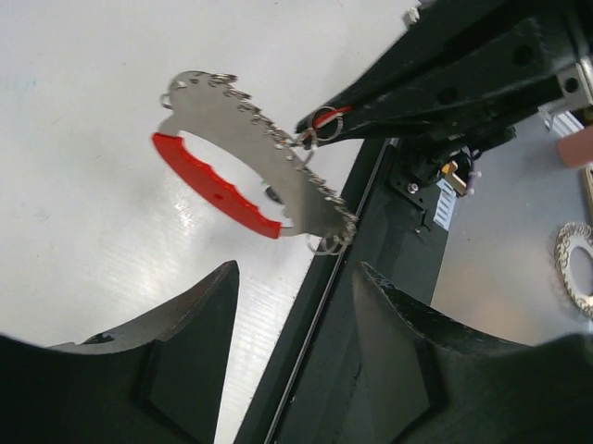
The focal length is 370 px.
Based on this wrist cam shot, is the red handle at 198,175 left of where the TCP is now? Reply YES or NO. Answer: YES
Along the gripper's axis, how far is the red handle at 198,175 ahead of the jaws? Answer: 3.6in
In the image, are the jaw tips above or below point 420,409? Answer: above
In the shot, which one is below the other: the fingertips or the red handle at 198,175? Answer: the fingertips
